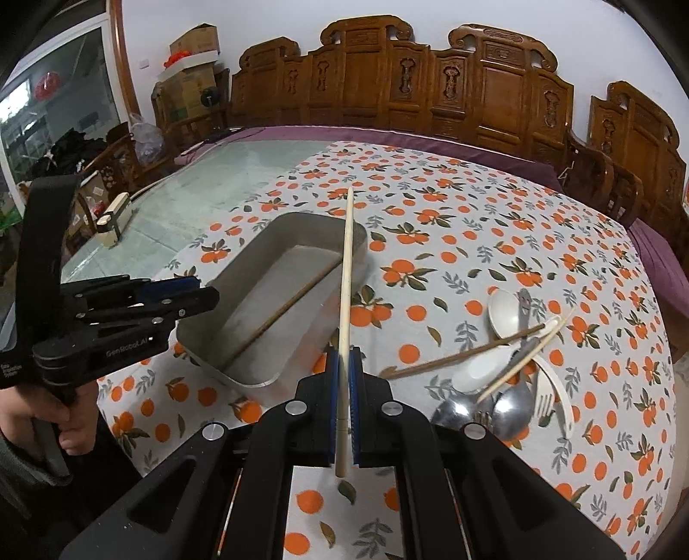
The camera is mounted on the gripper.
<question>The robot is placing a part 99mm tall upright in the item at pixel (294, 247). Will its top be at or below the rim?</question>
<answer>no</answer>
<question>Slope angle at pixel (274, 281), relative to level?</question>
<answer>about 1 degree</answer>
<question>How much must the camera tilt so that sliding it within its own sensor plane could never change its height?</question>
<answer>about 44 degrees</answer>
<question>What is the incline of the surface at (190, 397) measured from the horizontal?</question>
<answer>about 0 degrees</answer>
